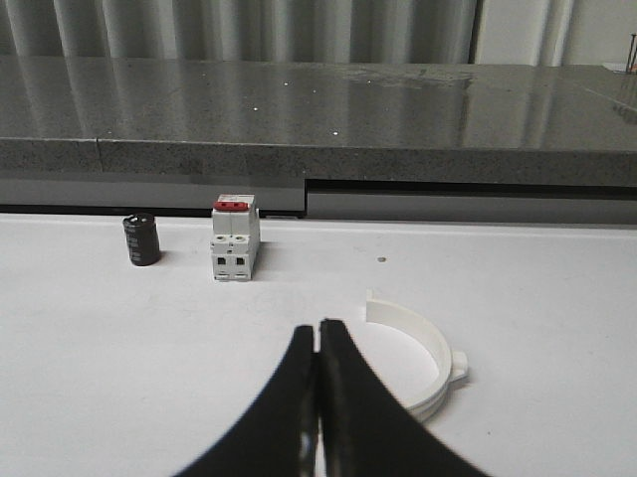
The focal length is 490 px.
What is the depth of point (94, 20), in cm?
106.7
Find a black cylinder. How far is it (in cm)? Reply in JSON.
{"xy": [140, 229], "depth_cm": 47.8}
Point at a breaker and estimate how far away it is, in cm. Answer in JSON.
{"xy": [235, 242], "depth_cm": 45.1}
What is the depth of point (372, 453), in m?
0.065
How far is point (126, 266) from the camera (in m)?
0.495
